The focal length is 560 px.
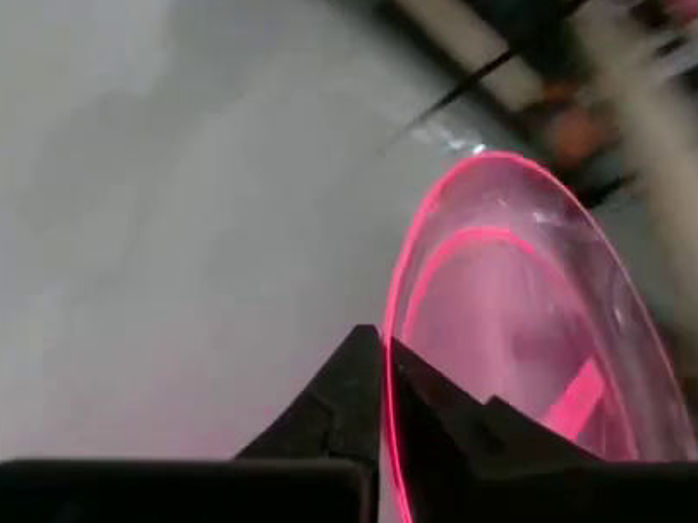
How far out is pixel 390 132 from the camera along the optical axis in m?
0.404

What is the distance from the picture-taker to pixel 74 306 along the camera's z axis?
7.57 inches

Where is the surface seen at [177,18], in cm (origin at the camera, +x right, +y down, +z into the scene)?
(-9.3, -13.2, 29.3)

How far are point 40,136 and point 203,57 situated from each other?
11.4 cm

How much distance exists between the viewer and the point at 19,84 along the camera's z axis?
0.211 metres

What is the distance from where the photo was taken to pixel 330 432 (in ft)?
0.214

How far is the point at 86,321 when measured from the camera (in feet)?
0.633

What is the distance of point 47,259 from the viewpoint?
192mm

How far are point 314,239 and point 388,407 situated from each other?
0.213m

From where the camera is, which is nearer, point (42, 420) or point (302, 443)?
point (302, 443)

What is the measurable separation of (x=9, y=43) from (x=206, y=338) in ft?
0.473

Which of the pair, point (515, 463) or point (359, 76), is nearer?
point (515, 463)

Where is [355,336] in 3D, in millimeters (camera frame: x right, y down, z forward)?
(1, 14, 101)

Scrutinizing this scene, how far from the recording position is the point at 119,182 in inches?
8.89

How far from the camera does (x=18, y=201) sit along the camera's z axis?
193mm

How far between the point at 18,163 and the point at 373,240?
195 mm

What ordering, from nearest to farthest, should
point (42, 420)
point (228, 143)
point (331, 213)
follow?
point (42, 420) → point (228, 143) → point (331, 213)

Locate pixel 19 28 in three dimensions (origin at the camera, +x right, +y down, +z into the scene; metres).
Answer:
(-0.137, -0.097, 0.221)

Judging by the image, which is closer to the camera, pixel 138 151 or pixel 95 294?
pixel 95 294

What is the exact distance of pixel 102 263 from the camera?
0.675ft

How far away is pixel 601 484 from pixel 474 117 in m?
0.522

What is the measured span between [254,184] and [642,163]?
202mm

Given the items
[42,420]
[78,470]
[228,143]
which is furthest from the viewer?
[228,143]
